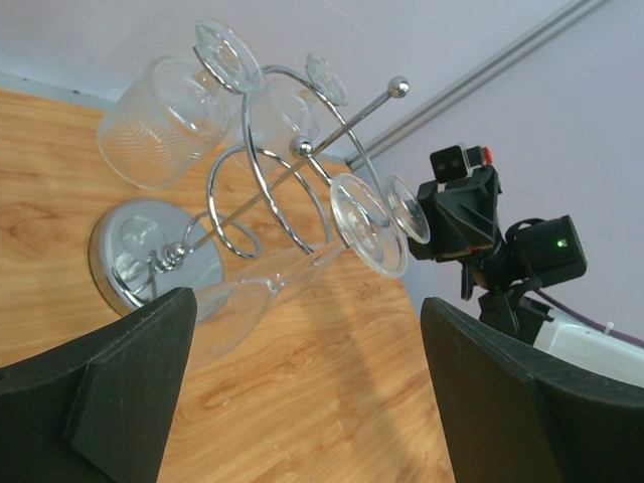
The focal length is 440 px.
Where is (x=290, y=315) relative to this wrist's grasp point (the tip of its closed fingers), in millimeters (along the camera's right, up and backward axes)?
(-37, -79, -430)

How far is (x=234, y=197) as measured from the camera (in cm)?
60.1

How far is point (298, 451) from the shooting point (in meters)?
0.482

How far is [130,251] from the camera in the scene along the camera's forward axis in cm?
41.1

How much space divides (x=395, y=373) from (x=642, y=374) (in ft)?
1.144

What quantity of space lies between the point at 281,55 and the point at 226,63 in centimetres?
35.0

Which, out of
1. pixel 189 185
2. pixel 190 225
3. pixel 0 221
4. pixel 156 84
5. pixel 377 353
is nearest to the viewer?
pixel 156 84

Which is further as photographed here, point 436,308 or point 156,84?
point 156,84

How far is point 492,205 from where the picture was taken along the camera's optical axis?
44.9 cm

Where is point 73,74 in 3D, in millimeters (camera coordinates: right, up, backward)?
(-275, 184, -469)

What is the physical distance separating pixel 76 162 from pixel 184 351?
14.80 inches

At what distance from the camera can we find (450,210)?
413 mm

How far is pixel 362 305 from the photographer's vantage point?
0.734 m

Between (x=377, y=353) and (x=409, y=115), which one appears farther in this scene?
(x=409, y=115)

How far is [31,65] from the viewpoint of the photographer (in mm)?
435

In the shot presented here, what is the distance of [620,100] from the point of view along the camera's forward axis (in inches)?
29.03

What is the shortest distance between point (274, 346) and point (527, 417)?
0.470 metres

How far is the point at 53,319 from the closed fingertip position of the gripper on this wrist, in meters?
0.295

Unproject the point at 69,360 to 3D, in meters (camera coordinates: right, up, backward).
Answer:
(-0.049, -0.023, -0.082)

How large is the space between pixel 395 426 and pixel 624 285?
460 mm

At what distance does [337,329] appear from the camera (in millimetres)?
646

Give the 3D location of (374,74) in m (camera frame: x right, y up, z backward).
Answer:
(0.087, 0.277, -0.729)

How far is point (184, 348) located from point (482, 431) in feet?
0.295

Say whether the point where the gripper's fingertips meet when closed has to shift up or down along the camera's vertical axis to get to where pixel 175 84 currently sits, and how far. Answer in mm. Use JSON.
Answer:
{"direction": "up", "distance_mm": 122}

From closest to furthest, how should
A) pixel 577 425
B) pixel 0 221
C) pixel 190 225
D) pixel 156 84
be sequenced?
pixel 577 425 → pixel 156 84 → pixel 0 221 → pixel 190 225

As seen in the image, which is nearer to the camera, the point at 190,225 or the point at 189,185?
the point at 190,225

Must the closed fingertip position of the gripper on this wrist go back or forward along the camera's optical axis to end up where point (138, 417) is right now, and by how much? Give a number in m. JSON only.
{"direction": "back", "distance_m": 0.048}
